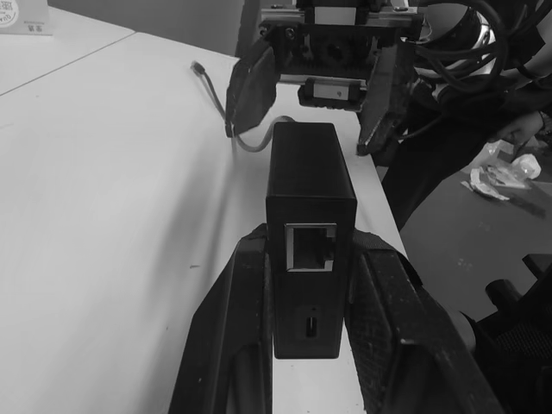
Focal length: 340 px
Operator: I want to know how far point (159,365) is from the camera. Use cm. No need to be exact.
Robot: Approx. 16 cm
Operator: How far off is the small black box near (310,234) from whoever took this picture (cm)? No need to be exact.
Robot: Approx. 8 cm
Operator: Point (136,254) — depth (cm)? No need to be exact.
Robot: Approx. 21 cm
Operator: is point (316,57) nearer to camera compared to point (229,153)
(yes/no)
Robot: Yes
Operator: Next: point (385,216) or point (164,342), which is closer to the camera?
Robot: Point (164,342)
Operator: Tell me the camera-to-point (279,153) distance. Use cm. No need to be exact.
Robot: Approx. 10 cm
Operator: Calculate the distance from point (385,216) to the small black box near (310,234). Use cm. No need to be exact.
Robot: Approx. 25 cm
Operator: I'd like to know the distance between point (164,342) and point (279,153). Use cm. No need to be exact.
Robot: Approx. 13 cm
